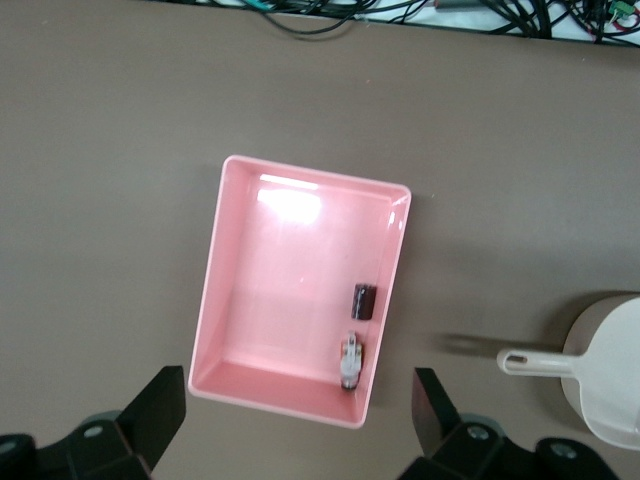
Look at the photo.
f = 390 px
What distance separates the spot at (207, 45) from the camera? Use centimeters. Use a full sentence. The range from the camera to the spot at (207, 45) is 59.2 cm.
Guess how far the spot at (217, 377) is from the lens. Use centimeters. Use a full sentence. Measured from the camera, the spot at (217, 377) is 56.4 cm away.
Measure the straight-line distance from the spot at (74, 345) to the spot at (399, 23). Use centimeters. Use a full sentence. The distance of the spot at (74, 345) from the spot at (399, 23) is about 72.1 cm.
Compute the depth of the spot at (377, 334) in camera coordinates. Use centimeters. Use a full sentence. The range from the camera to the spot at (377, 334) is 52.6 cm.
